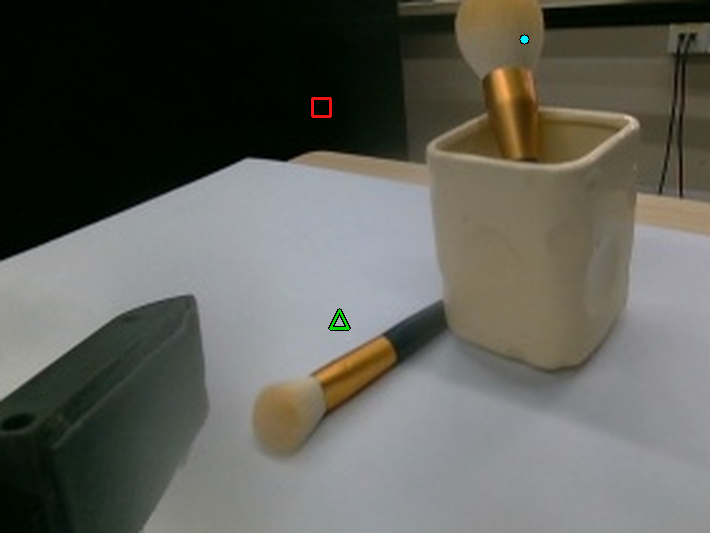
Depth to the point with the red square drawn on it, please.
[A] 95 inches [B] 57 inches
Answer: B
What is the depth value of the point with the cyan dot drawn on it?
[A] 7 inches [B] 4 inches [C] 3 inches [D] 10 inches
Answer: D
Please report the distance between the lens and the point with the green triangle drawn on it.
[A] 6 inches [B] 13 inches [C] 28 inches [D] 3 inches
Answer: B
